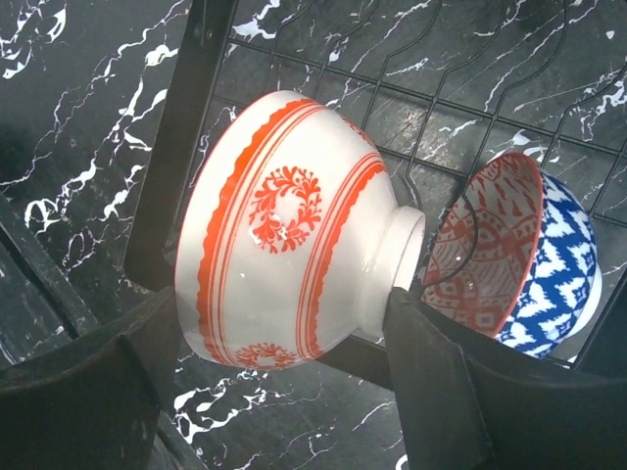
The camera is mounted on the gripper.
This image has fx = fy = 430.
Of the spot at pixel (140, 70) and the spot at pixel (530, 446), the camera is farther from the spot at pixel (140, 70).
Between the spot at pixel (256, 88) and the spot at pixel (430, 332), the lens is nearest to the spot at pixel (430, 332).
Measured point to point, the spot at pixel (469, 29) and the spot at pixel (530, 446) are 10.6 inches apart.
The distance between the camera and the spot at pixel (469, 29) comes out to 10.6 inches.
